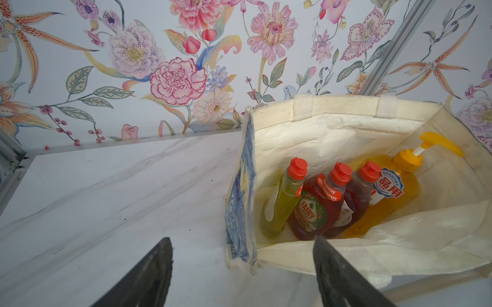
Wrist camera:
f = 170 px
In the pointing direction, the distance still to close between the jaws and the bottle at [279, 205] is 170mm.
Centering the tool tip on the bottle at [279, 205] calls for a sideways translation of 64mm to the right.
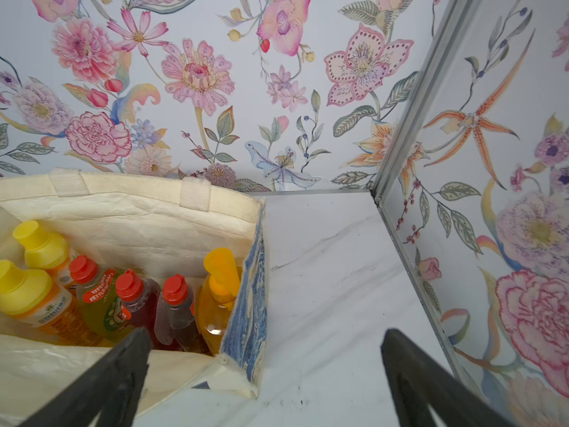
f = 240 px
In the pointing direction, the distance still to close between the jaws and the red-capped bottle at [137, 291] is 160mm.
Centering the tool tip on the red-capped bottle at [137, 291] calls for a sideways translation of 160mm to the left.
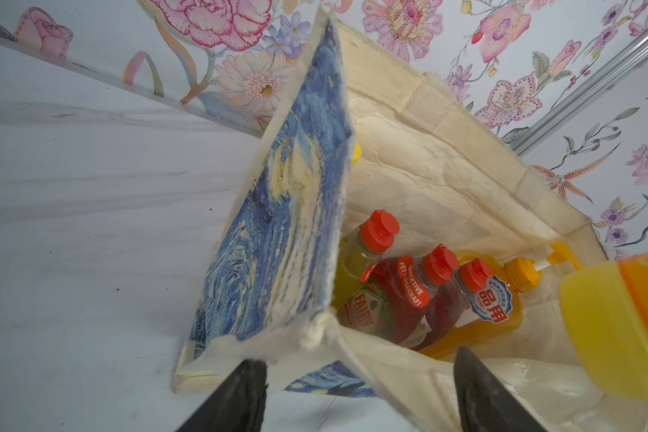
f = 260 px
In the pointing direction, the distance still to close between the jaws and the bottle at [384, 310] is 141mm.
Centering the tool tip on the cream shopping bag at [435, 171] calls for a sideways translation of 69mm to the right.
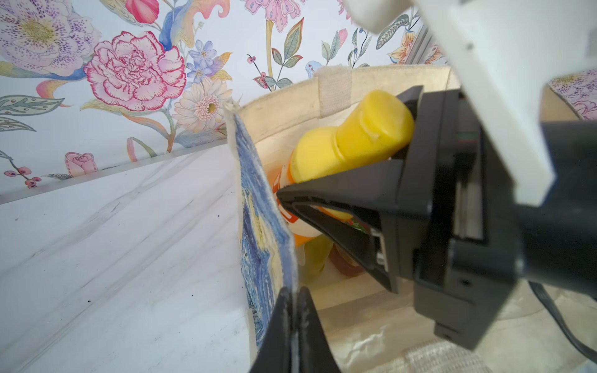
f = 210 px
In the pointing direction, the distance still to close between the jaws and the bottle at [376, 131] is 33mm.
Centering the tool tip on the bottle at [376, 131] calls for a sideways translation of 37mm to the right.
